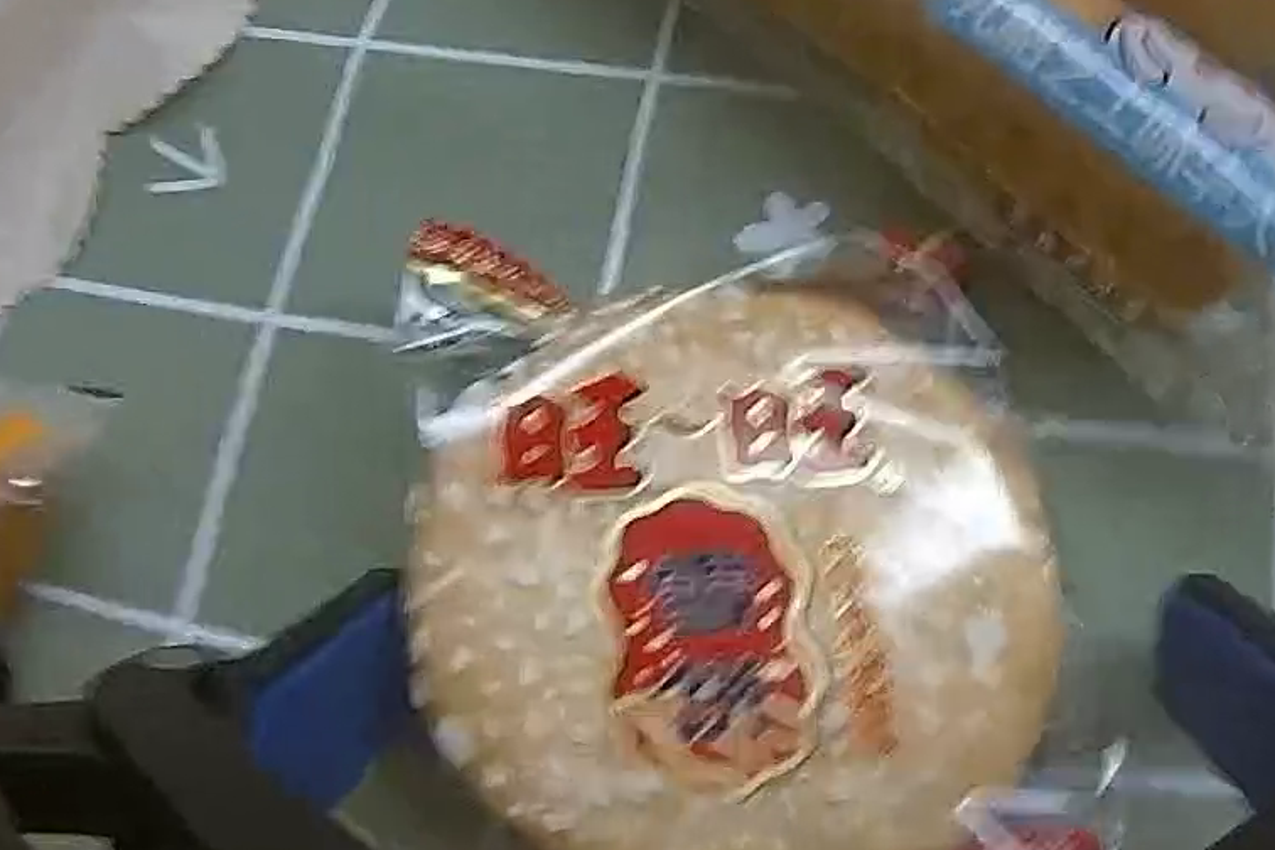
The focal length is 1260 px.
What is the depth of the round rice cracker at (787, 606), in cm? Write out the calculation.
Actual span: about 6.4 cm
Edges: (408, 606), (1059, 606)
Apparent span = 1059 - 408 = 651 px
Depth = focal length * actual span / apparent span = 1260 * 6.4 / 651 = 12.4 cm
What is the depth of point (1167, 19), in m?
0.188
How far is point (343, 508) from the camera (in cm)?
16.6
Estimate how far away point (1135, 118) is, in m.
0.155
